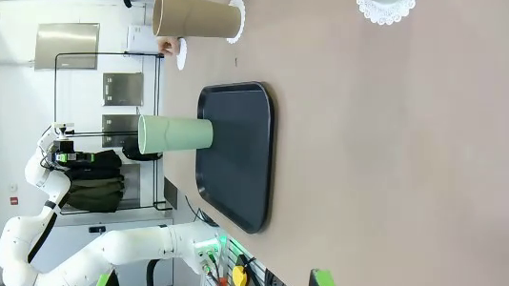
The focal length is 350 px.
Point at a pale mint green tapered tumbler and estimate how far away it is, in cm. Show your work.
Pixel: (160, 132)
Edges: (175, 118), (175, 150)
Apparent span = 150 − 118 = 32 px
True span ≈ 6.8 cm
Depth = focal length × true span / apparent span = 350 × 6.8 / 32 = 74.4 cm
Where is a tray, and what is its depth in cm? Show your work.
Pixel: (234, 168)
Edges: (232, 221), (237, 84)
Apparent span = √((237 − 232)² + (221 − 84)²) = 137 px
True span ≈ 26.4 cm
Depth = focal length × true span / apparent span = 350 × 26.4 / 137 = 67.4 cm
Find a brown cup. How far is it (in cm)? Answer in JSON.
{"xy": [179, 15], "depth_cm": 56.2}
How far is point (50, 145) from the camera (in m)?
1.046
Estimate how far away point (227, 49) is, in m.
0.678
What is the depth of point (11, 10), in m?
3.518
